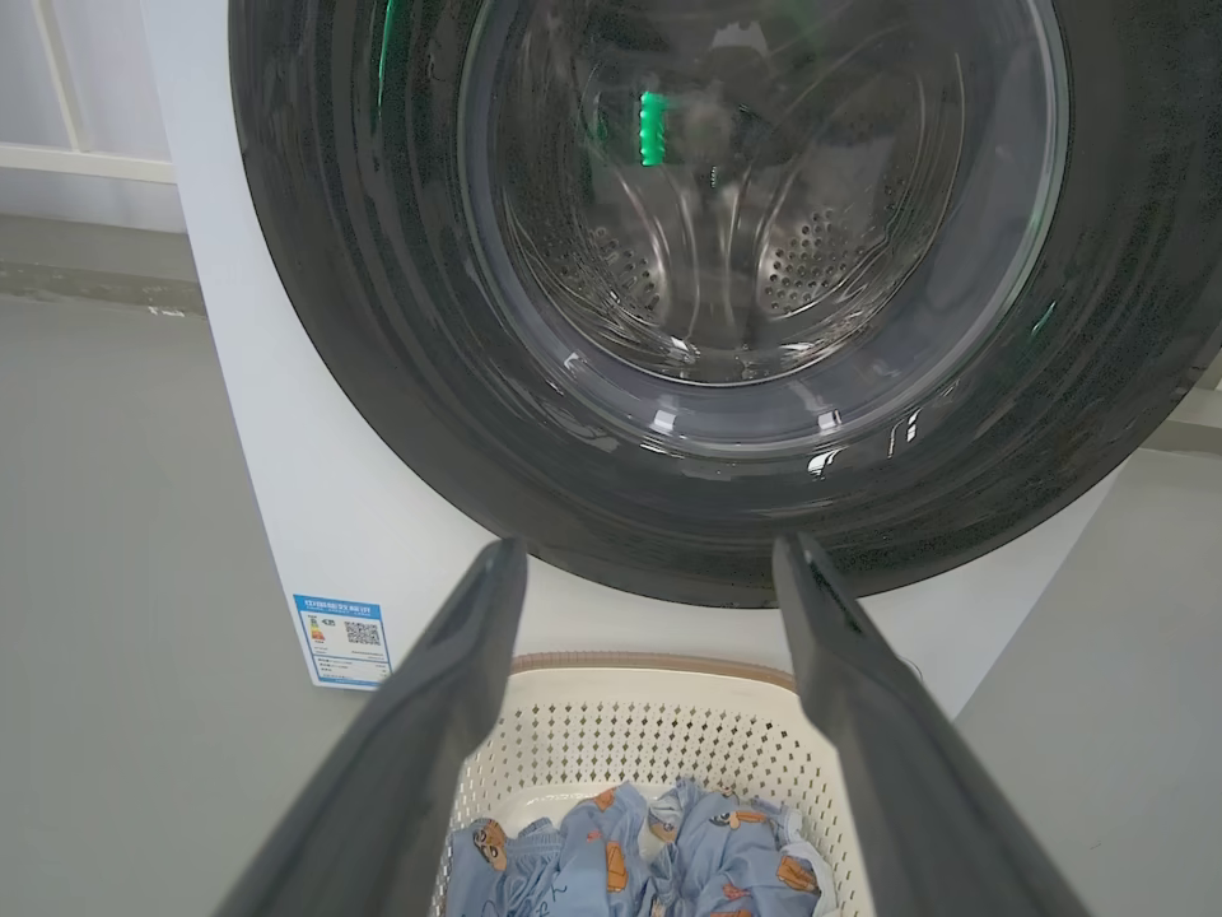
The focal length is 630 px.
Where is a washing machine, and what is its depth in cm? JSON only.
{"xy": [695, 275], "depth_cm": 38.9}
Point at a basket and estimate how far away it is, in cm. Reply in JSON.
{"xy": [615, 717], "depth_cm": 48.9}
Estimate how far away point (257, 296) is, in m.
0.341
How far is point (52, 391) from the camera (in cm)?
85.8
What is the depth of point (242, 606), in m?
0.610
